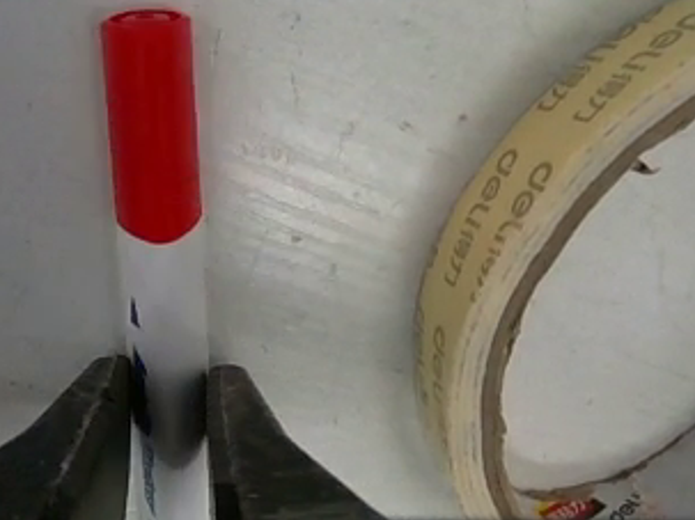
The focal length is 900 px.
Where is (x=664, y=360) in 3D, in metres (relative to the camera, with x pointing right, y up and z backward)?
(0.056, -0.018, -0.172)

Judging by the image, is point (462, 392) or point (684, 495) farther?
point (684, 495)

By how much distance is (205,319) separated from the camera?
142 millimetres

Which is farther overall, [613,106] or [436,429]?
[436,429]

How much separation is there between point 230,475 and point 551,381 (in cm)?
9.0

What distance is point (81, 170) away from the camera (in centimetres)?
12.9

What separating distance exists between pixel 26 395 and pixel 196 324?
0.032 metres

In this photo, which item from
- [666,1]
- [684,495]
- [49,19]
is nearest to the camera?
[49,19]

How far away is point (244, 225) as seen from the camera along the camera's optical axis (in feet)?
0.458

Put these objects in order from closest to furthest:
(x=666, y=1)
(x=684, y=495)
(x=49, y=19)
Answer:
1. (x=49, y=19)
2. (x=666, y=1)
3. (x=684, y=495)

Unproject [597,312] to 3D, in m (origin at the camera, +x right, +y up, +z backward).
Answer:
(0.042, -0.009, -0.164)

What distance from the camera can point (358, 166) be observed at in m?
0.140

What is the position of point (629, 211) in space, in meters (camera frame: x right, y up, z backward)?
(0.045, 0.008, -0.155)

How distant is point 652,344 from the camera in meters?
0.170

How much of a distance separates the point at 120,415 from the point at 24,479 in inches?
1.46

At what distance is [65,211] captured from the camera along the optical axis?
0.431 ft

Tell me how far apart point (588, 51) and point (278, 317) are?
62mm

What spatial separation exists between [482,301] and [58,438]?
0.066 metres

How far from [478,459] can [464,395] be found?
13 mm

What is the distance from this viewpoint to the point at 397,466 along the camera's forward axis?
6.70 inches

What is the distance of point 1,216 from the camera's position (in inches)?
5.07

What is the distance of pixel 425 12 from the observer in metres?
0.132

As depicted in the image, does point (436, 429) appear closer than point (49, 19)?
No
